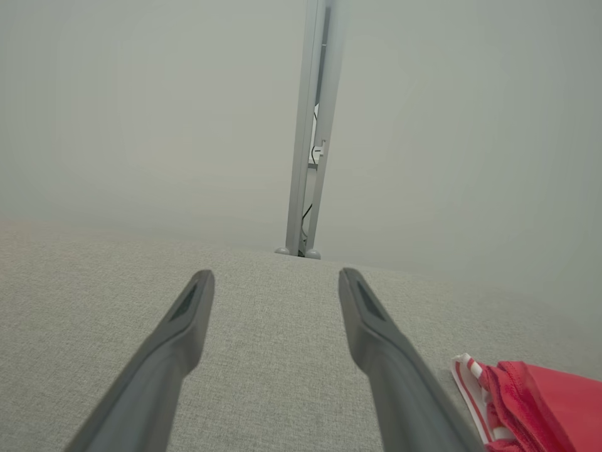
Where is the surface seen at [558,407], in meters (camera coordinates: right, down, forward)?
(0.174, 0.122, 0.208)

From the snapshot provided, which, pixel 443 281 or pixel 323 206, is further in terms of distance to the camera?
pixel 323 206

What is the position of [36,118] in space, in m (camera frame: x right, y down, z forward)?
(-0.623, -0.255, 0.682)

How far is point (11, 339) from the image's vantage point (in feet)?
0.74

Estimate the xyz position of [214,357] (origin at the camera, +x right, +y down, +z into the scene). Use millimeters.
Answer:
(-71, 108, 241)

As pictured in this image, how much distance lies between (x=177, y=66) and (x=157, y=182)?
0.845 feet

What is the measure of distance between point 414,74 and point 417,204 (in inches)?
10.23

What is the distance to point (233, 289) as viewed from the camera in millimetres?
337

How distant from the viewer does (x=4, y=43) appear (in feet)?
2.05

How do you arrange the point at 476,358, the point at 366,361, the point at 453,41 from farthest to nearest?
the point at 453,41 > the point at 476,358 > the point at 366,361

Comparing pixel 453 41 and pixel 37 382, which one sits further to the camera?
pixel 453 41

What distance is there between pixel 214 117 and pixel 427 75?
430 mm

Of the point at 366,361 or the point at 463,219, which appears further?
the point at 463,219

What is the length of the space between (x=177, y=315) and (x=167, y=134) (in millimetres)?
698

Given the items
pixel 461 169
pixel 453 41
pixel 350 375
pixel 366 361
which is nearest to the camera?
pixel 366 361

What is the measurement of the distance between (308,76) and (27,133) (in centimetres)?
67.9

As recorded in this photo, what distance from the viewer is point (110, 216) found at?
761mm

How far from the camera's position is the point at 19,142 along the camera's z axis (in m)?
0.70

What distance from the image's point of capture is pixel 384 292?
38.6 centimetres

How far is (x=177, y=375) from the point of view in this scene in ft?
0.23

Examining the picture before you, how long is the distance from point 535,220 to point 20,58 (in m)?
1.18

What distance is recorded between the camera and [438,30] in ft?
1.98

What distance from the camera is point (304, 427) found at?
196 mm
